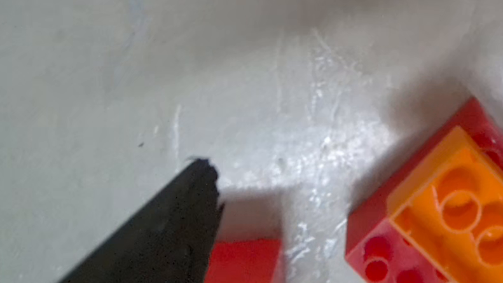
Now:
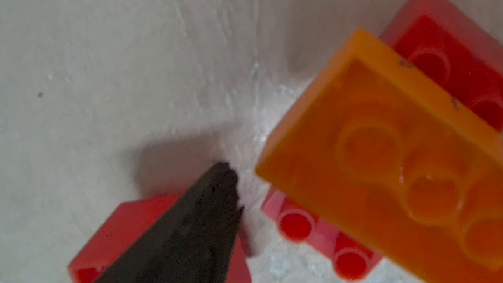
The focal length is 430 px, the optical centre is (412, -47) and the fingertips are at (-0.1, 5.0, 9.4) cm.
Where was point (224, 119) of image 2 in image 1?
[290, 181]
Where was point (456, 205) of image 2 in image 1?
out of view
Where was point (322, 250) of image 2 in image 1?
out of view
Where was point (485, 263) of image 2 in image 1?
out of view
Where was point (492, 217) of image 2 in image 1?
out of view
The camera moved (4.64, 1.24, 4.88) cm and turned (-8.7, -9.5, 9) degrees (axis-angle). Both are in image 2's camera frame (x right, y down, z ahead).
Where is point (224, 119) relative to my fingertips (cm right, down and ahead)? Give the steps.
Match in image 1: (290, 181)
Lens distortion: small
Without the rotation = (290, 181) rotated by (8.7, 9.5, -9) degrees = (398, 108)
Parallax in x = 398 - 224 = 174 px
Pixels from centre = 398 - 412 = -14 px
Depth = (focal length * move right - pixels from centre * move ahead) / parallax = (430 * 4.64 - (-14) * 4.88) / 174 = (1995.2 - (-68.32)) / 174 = 2063.52 / 174 = 11.9 cm
Right of the camera: about -5.2 cm
Down from the camera: about 4.3 cm
From the fingertips = (right, down, depth) - fingertips = (-5.2, 4.3, 11.9) - (-0.1, 5.0, 9.4) = (-5.1, -0.7, 2.5) cm
Between the fingers? no
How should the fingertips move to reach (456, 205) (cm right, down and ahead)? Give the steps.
Match in image 1: out of view, so can't triangulate
Depth: about 8.0 cm
Right of the camera: about 0.8 cm
Down from the camera: about 4.4 cm
From the fingertips = (right, down, depth) - fingertips = (0.8, 4.4, 8.0) - (-0.1, 5.0, 9.4) = (0.9, -0.6, -1.4) cm
Between the fingers? maybe
